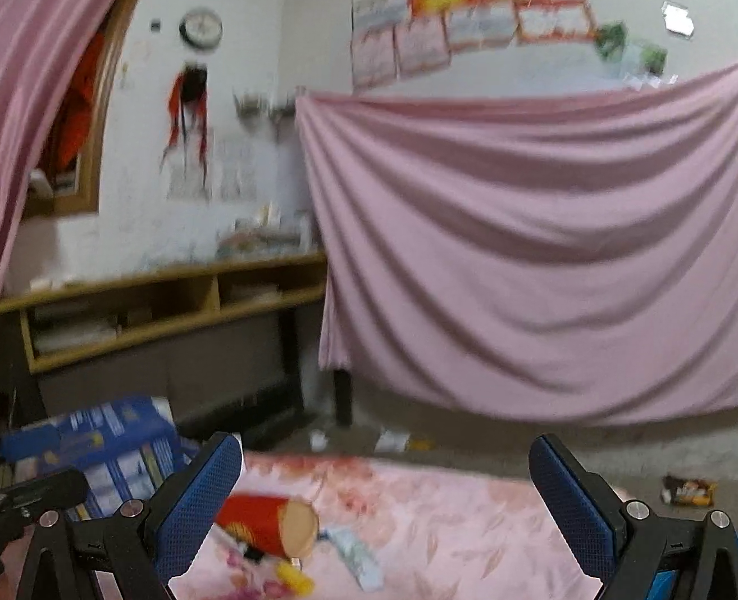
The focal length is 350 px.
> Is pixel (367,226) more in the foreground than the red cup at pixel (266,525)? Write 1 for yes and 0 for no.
0
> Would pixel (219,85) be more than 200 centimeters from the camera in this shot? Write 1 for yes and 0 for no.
0
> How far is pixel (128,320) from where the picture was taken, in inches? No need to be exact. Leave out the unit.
31
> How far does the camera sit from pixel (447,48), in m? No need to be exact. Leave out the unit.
0.96
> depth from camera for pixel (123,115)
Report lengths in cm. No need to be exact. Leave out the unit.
83
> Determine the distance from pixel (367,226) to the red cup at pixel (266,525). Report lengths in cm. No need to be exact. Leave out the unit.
99
